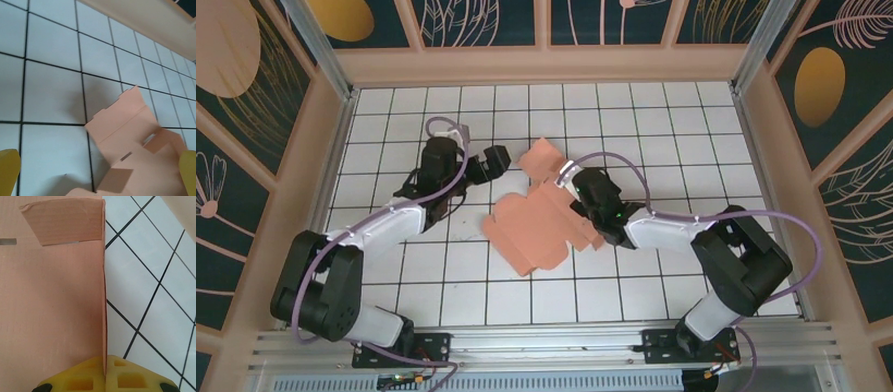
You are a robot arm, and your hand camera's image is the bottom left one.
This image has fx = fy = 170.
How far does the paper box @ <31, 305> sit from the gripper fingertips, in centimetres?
about 6.3 cm
